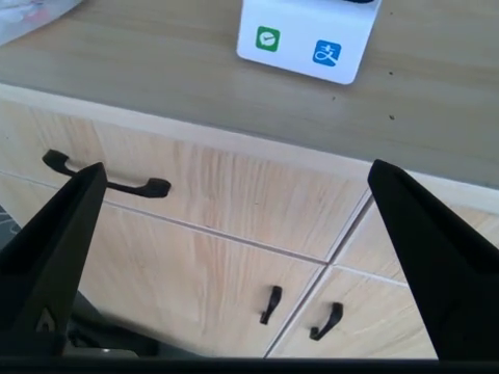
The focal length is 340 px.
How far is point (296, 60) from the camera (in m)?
0.255
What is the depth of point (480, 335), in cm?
7.3
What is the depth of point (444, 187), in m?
0.221
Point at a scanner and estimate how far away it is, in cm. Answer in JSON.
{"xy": [307, 37], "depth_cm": 24.2}
